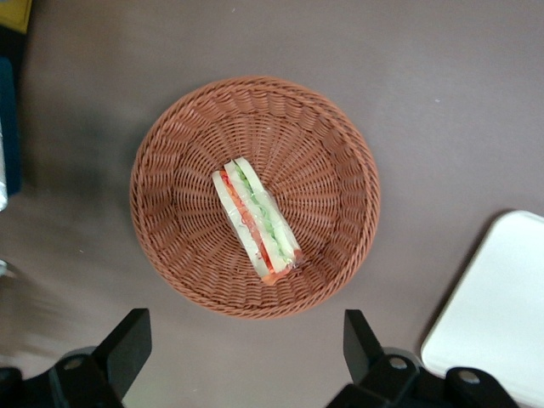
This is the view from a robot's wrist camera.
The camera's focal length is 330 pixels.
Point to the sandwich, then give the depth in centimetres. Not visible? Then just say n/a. [255, 218], 35.2 cm
